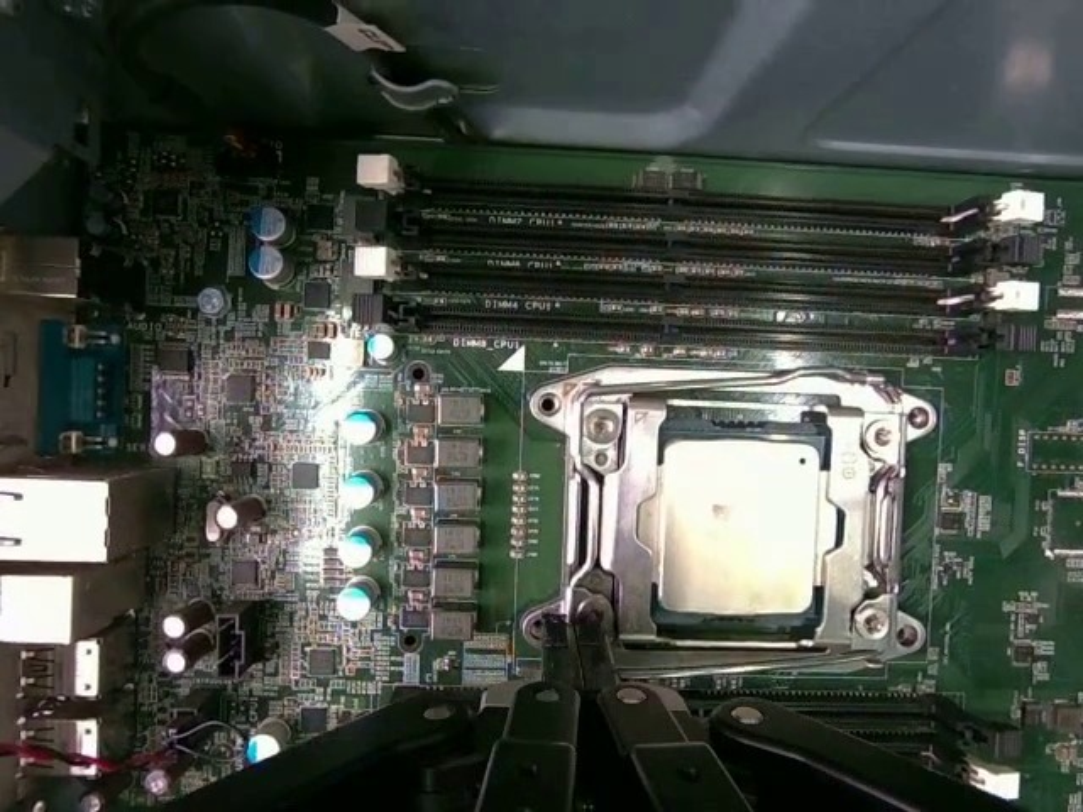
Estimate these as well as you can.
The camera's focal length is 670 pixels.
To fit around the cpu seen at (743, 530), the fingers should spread 3.9 cm.
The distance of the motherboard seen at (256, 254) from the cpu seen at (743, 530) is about 13.4 cm.
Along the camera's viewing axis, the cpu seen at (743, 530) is 16.4 cm out.
